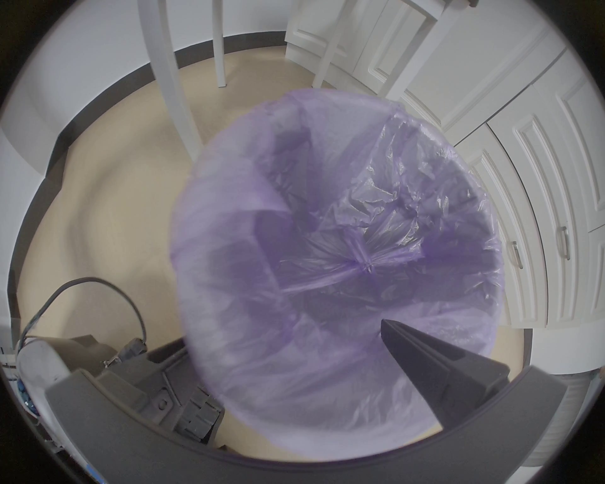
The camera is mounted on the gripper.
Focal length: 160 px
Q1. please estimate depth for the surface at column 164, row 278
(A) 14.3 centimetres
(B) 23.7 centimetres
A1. B

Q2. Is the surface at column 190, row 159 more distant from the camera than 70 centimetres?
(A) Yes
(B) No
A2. B

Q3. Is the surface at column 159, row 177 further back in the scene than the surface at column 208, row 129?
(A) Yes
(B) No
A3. B

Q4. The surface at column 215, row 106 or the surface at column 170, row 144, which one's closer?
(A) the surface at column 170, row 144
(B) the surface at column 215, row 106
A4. A

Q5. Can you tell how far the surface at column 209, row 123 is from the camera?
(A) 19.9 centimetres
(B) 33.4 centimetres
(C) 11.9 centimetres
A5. B

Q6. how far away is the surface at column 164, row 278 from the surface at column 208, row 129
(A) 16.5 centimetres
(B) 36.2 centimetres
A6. B

